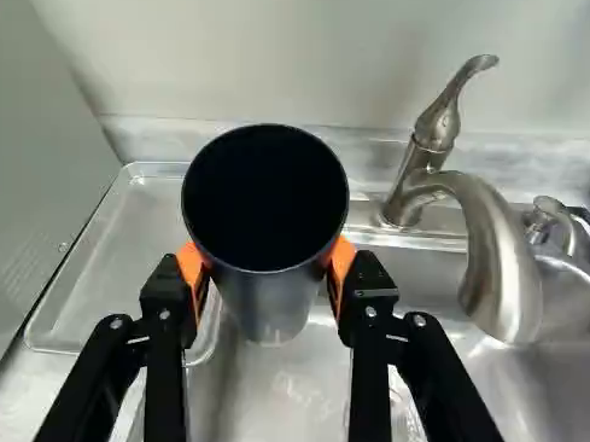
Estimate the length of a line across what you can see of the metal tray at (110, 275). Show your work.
Real size ~ 32.3 cm
Edges: (62, 353), (180, 163)
Size in the image = sqrt((180 - 62)**2 + (353 - 163)**2) = 224 px
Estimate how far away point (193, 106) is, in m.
0.488
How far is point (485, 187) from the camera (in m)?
0.236
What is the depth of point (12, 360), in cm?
34.4
